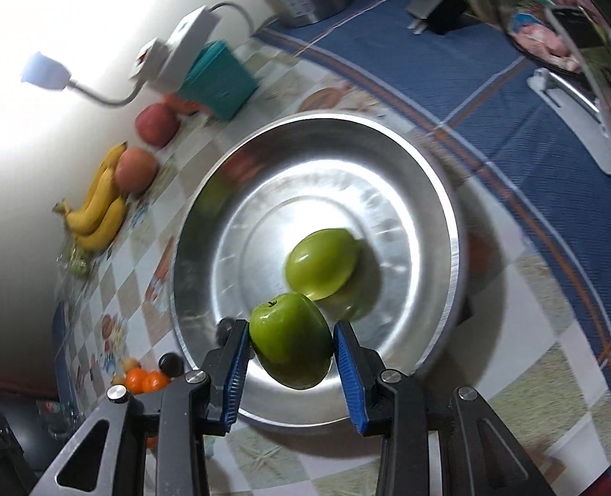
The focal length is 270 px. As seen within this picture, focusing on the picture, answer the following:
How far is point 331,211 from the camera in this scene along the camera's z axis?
0.200 meters

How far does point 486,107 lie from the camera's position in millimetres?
158

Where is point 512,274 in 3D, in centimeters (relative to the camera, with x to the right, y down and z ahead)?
(13.1, 1.5, 12.8)

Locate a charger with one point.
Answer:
(438, 4)

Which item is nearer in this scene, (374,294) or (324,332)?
(324,332)

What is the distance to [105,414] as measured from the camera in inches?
1.82

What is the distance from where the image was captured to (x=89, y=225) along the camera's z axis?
34.8 cm

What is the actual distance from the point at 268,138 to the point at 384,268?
14.3cm

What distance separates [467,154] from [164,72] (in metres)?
0.288

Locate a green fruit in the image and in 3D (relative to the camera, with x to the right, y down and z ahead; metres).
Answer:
(291, 344), at (-0.006, 0.039, 0.101)

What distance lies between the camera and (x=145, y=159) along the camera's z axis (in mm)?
328

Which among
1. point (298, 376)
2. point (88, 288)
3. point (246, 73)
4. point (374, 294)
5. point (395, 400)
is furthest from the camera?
point (88, 288)

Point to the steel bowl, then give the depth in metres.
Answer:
(438, 204), 0.137 metres

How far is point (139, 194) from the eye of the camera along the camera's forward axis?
0.368 m

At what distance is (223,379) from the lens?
0.073 meters

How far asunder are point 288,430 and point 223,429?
9.9cm

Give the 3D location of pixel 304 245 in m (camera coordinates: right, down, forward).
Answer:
(0.000, -0.001, 0.162)

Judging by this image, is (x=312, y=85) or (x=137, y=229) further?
(x=137, y=229)

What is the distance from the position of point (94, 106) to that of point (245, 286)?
0.450 meters

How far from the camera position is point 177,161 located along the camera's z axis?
0.329 m
